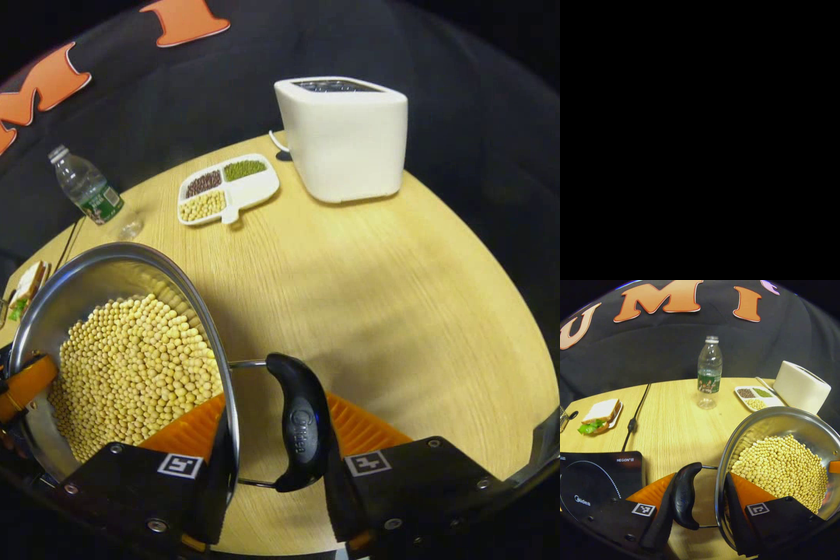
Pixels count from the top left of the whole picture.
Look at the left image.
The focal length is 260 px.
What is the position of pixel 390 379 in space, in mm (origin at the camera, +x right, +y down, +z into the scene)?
(87, 84, 172)

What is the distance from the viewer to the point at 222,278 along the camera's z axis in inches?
10.52

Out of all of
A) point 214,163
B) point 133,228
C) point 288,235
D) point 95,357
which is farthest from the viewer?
point 214,163

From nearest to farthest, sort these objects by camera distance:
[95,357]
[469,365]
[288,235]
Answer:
[469,365] < [95,357] < [288,235]

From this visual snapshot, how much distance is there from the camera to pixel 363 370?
0.182m

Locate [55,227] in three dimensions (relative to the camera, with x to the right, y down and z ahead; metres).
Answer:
(-0.675, -0.209, 0.541)

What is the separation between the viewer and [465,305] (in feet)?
0.619

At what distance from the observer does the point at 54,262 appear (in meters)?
0.419

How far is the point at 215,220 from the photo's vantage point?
1.080 ft

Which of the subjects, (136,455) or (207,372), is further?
(207,372)

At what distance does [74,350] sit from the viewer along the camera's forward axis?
205 mm

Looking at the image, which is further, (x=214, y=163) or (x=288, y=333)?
(x=214, y=163)

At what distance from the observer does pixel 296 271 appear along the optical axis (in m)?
0.252

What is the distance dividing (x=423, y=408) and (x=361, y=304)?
4.49 inches

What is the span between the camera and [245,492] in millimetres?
131

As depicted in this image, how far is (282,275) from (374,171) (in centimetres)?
16.4

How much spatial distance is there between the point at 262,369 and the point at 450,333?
166mm

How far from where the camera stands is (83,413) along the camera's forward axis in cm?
16.3

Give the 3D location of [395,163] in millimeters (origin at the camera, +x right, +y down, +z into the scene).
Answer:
(126, -146, 234)

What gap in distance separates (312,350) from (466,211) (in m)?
0.717

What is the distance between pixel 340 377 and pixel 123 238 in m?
0.382

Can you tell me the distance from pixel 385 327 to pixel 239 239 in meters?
0.193

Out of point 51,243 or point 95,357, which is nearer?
point 95,357
